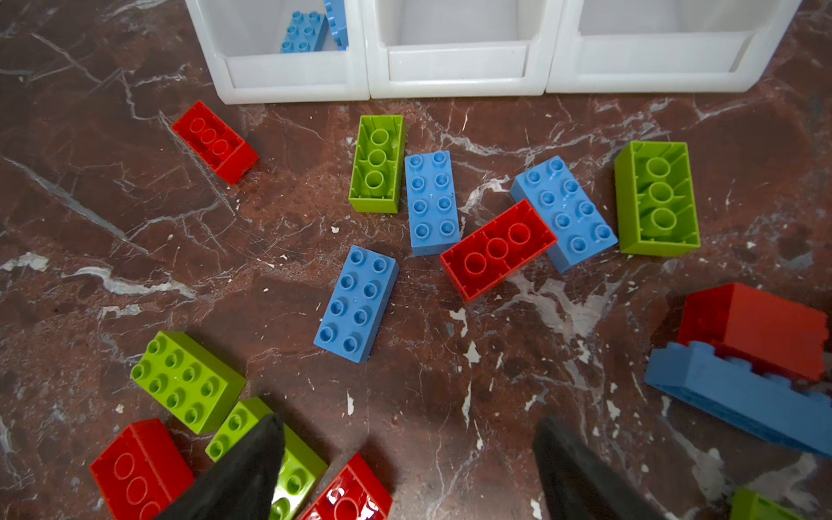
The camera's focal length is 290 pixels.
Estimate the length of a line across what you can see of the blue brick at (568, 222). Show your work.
Real size ≈ 6.1 cm
Opposite edges: (534, 167), (589, 257)
Apparent size = √((589 − 534)² + (257 − 167)²) = 105 px
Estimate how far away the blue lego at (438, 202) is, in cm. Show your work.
Real size ≈ 3.1 cm
Opposite edges: (408, 206), (455, 200)
Apparent size = √((455 − 408)² + (206 − 200)²) = 47 px
Distance = focal length × real size / apparent size = 290 × 3.1 / 47 = 19.1 cm
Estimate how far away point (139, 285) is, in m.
0.229
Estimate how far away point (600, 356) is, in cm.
17.6
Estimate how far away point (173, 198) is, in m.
0.246
